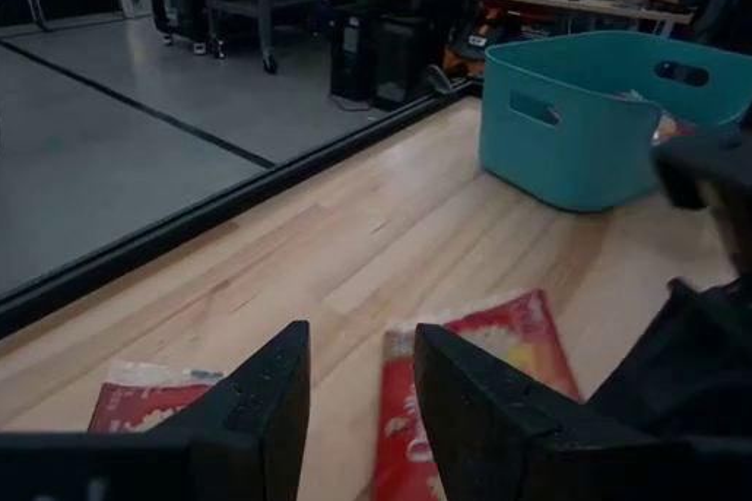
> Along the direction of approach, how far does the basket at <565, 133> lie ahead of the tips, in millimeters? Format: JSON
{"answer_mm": 341}
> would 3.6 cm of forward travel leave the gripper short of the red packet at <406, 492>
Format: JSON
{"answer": true}
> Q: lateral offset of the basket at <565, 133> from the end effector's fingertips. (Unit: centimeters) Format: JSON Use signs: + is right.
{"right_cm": 20.5}
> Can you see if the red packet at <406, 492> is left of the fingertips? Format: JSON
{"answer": false}
